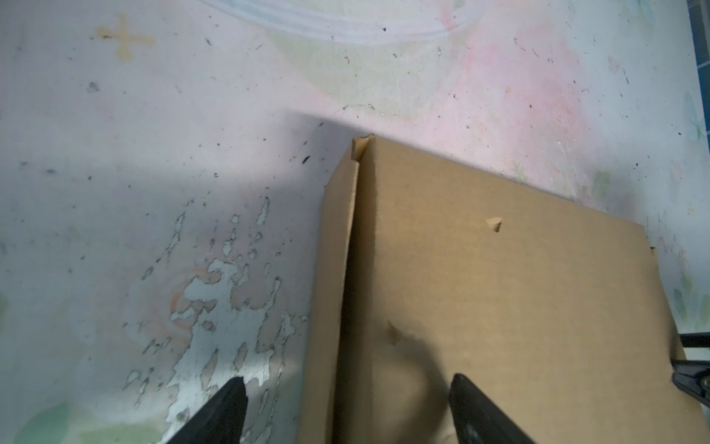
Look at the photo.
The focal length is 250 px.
Prompt: gripper axis vs the cardboard near column 494, row 282: inside 5 centimeters? Reply YES or NO.
Response: NO.

Prompt: Along the line the hand is pointing, how far ahead of the fingertips does the cardboard near column 494, row 282 lie?
Response: 4.1 centimeters.

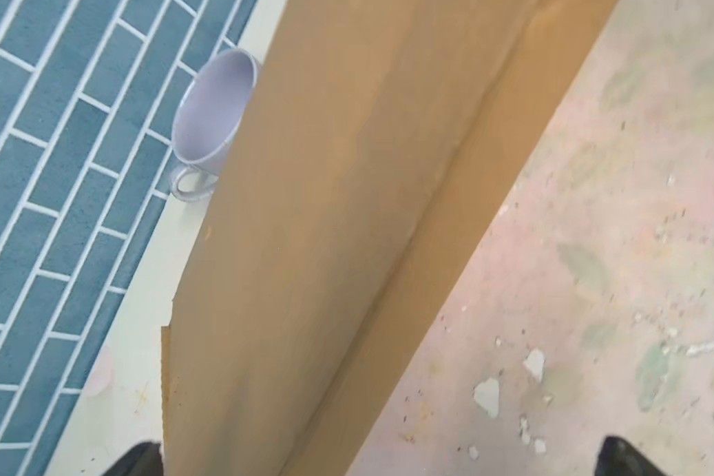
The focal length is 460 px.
Prompt: Along the line the hand is pointing, how far ahead of the fingertips does the cup near column 211, row 109 lie?
Response: 40.5 centimeters.

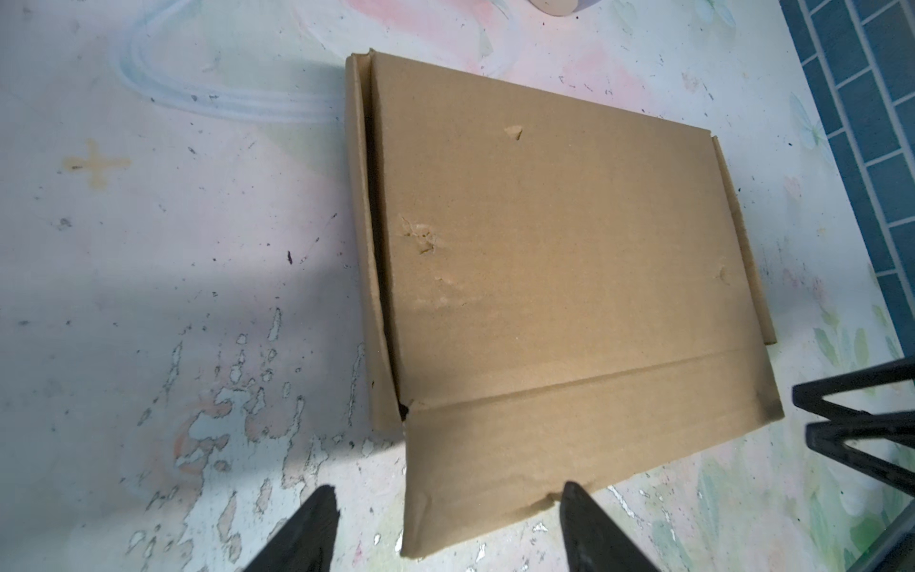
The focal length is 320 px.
Prompt: Along the line the hand is pointing, how far ahead of the fingertips does the box near column 567, row 314 lie?
Response: 8.4 centimeters.

